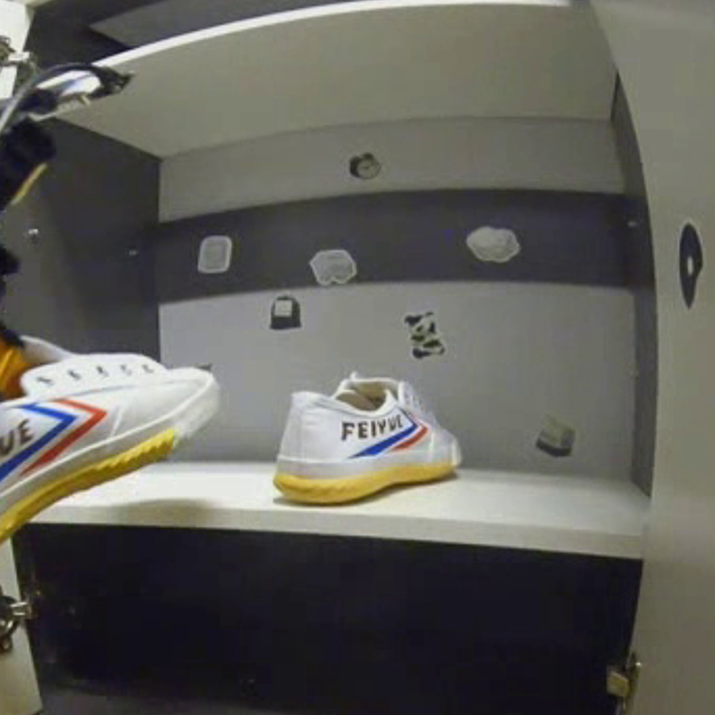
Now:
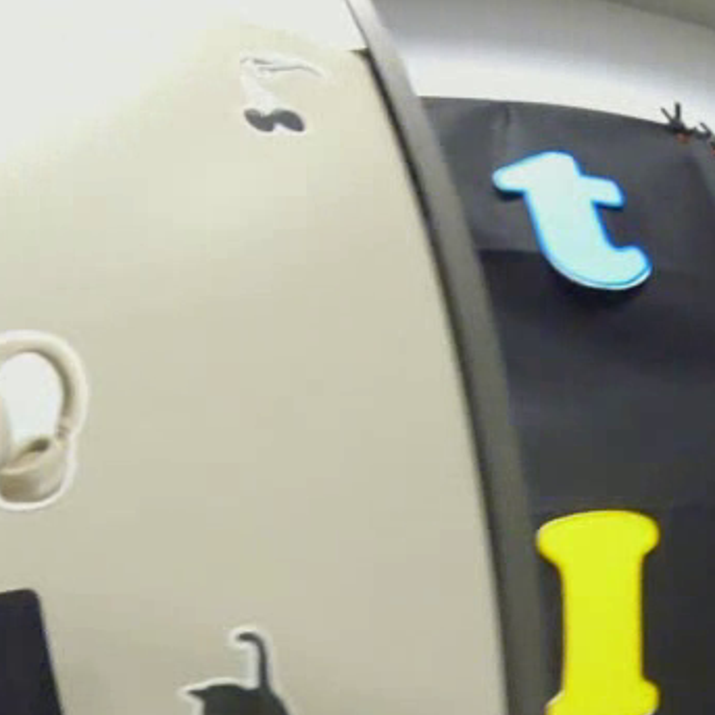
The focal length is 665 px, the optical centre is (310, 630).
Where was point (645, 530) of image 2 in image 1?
out of view
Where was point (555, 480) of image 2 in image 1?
out of view
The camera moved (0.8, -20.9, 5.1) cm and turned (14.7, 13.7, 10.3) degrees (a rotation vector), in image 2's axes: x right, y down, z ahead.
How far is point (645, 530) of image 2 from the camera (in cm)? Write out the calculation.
Same point in image 1: out of view, so can't triangulate
Depth ~ 76.9 cm
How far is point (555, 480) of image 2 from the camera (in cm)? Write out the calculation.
Same point in image 1: out of view, so can't triangulate
Depth ~ 76.5 cm
